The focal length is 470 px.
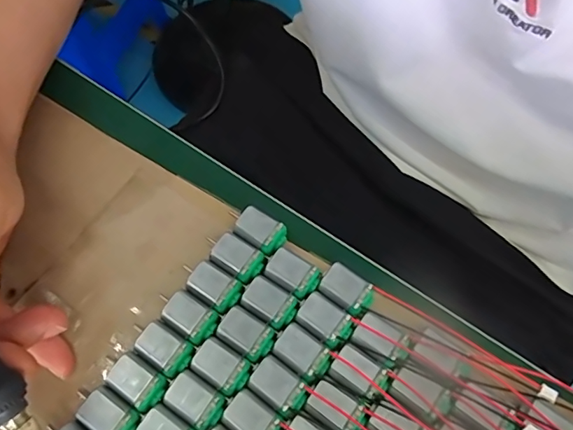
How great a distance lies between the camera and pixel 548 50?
0.788 ft

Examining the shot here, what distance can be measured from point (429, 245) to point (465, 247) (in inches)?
1.28

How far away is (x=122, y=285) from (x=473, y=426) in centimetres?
18.4

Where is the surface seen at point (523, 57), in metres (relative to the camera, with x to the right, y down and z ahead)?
(0.121, -0.081, 0.252)

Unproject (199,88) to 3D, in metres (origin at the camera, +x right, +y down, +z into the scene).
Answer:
(-0.232, -0.333, 1.247)

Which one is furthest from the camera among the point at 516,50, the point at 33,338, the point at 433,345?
the point at 516,50

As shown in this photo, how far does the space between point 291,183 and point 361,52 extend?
0.173 m

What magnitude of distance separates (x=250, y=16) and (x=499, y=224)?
3.176 ft

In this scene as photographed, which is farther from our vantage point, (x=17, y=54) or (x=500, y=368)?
(x=17, y=54)

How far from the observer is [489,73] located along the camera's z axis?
27.1 cm

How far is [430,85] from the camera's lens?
0.962 ft

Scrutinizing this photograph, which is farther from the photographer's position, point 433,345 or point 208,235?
point 208,235

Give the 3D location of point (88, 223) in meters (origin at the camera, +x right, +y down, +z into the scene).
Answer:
(-0.114, 0.005, 0.264)

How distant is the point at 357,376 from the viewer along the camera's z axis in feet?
0.723

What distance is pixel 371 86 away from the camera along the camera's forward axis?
0.317m

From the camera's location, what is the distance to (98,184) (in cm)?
27.3

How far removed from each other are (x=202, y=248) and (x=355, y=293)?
8.7 centimetres

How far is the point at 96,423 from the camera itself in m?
0.207

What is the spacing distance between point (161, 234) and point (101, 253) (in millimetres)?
35

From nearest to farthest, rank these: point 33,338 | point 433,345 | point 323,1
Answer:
1. point 33,338
2. point 433,345
3. point 323,1

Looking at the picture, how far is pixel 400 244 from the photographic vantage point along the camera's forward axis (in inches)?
18.20

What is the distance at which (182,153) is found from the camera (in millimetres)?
286

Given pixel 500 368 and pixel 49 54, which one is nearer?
pixel 500 368
